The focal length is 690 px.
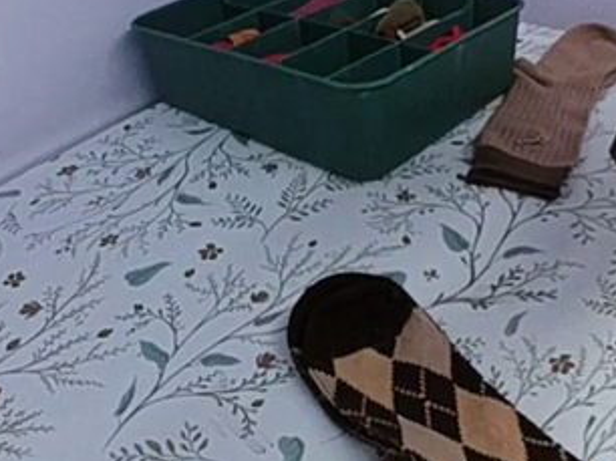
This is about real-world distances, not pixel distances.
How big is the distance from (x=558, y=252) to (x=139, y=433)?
27.4 centimetres

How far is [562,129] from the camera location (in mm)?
523

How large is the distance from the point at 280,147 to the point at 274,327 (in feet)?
0.65

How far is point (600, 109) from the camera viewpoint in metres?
0.56

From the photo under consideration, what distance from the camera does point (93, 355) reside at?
0.39 m

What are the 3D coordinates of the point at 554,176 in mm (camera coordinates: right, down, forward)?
(176, -38, 468)

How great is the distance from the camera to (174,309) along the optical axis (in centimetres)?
41.6

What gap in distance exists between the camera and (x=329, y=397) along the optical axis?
0.33 metres

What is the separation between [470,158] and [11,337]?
13.97 inches

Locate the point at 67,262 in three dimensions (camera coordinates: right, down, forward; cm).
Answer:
(-17.0, 2.3, 46.5)

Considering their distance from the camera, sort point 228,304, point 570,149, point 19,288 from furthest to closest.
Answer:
point 570,149 > point 19,288 > point 228,304

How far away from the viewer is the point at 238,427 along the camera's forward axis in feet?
1.11

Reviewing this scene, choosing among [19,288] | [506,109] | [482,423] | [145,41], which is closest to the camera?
[482,423]

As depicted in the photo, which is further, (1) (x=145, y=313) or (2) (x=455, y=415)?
(1) (x=145, y=313)

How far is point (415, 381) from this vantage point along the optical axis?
13.24 inches

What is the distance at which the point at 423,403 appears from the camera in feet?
1.07

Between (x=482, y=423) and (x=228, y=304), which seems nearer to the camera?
(x=482, y=423)

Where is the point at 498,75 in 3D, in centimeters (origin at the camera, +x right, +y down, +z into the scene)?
(16.4, -13.3, 56.6)

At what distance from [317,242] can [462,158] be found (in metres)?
0.14

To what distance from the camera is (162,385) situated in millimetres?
366

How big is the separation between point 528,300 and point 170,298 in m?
0.22

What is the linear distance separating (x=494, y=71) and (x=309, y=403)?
348 mm

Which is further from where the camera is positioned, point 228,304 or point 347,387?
point 228,304
